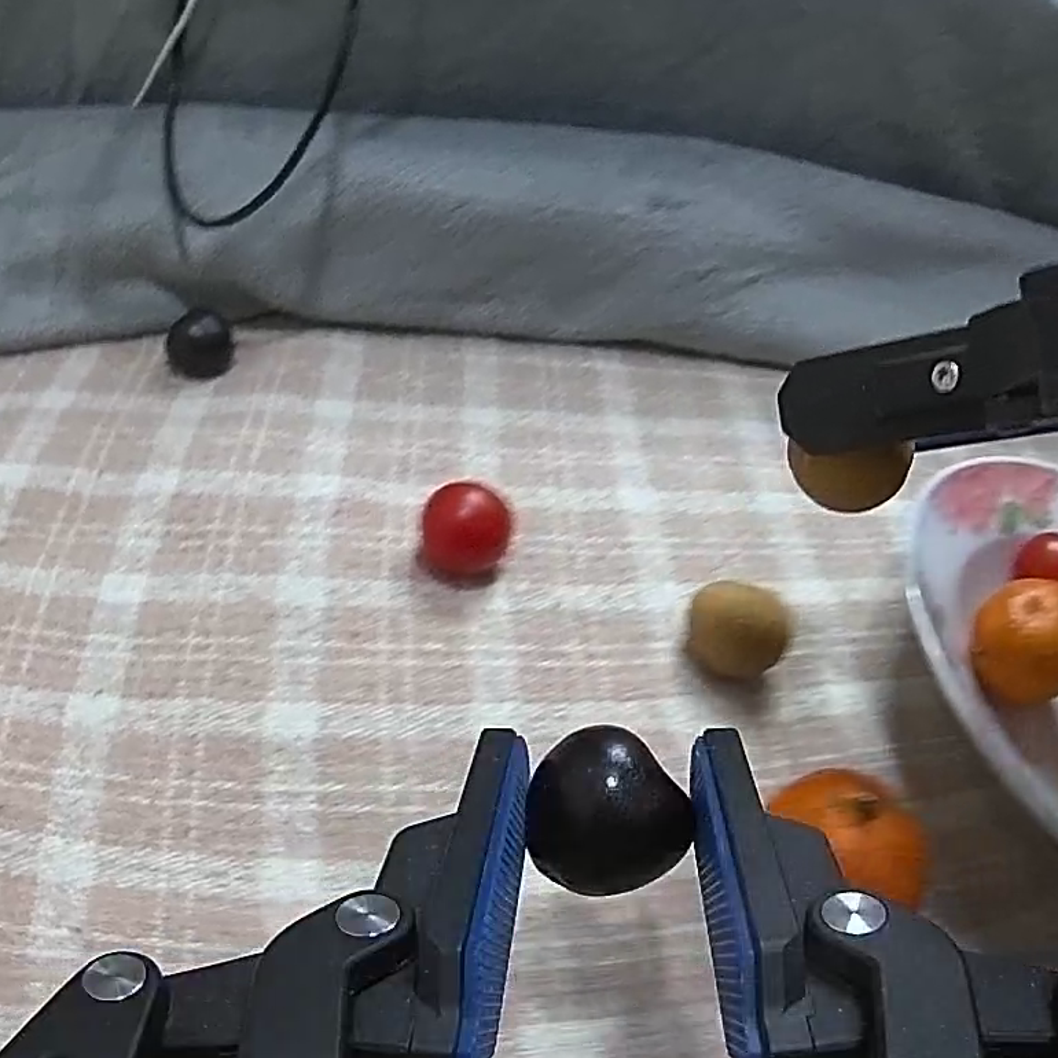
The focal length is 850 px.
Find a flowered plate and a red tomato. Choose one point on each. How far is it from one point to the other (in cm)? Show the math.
Flowered plate: pixel (988, 507), depth ≈ 26.4 cm
Red tomato: pixel (462, 520), depth ≈ 21.4 cm
Offset in the image plane ≈ 16.4 cm
Depth offset = 26.4 − 21.4 = 5.0 cm
Distance = √(offset in the image plane² + depth offset²) = √(16.4² + 5.0²) = 17.1 cm
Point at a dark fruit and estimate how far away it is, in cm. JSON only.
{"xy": [608, 816], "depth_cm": 10.9}
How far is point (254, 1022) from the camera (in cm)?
6.1
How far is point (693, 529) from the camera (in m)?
0.259
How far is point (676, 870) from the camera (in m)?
0.176
